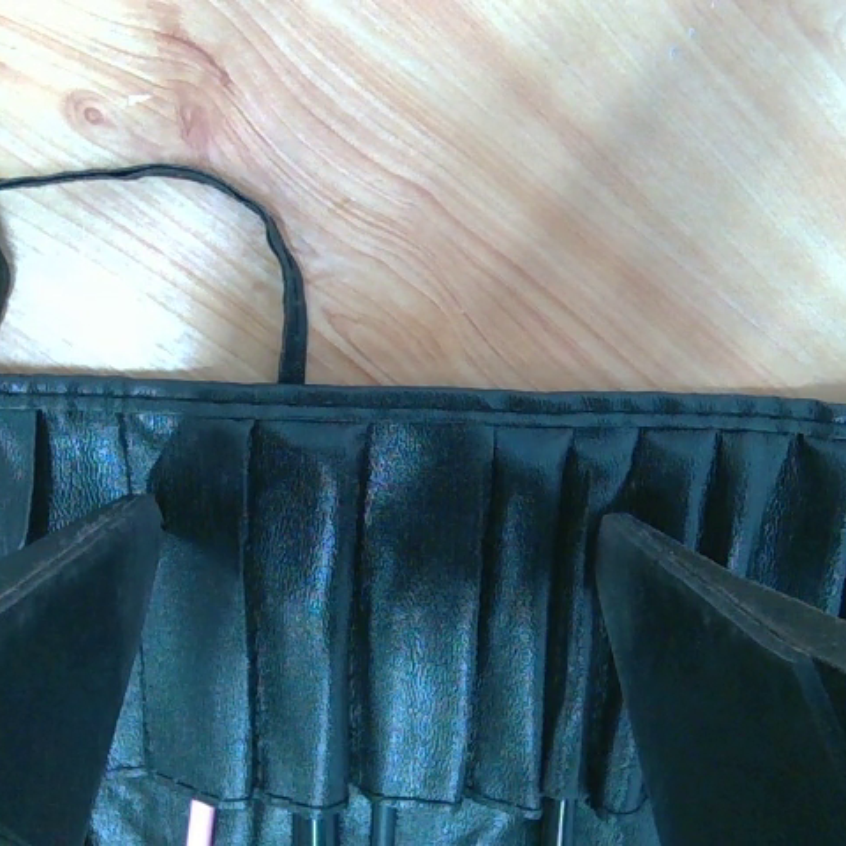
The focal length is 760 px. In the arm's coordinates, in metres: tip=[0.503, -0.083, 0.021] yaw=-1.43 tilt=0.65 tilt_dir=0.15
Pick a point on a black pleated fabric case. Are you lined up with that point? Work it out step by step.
Black pleated fabric case: pixel (372, 665)
Going straight down, the gripper lands at: (374, 525)
Error right in the image: about 0.000 m
Error up in the image: about -0.028 m
Image right, in the arm's axes = (cos(yaw), sin(yaw)) = (cos(-1.43), sin(-1.43)) = (0.140, -0.990)
Image up, in the arm's axes = (-sin(yaw), cos(yaw)) = (0.990, 0.140)
Move = error right * image right + error up * image up = 0.000 * (0.140, -0.990) + (-0.028) * (0.990, 0.140) = (-0.028, -0.004) m
Goal = tip + move = (0.503, -0.083) + (-0.028, -0.004) = (0.475, -0.087) m
Length of the move = sqrt((-0.028)^2 + (-0.004)^2) = 0.028 m
Lined up (within 0.02 m)? 0.028 >= 0.02, so no
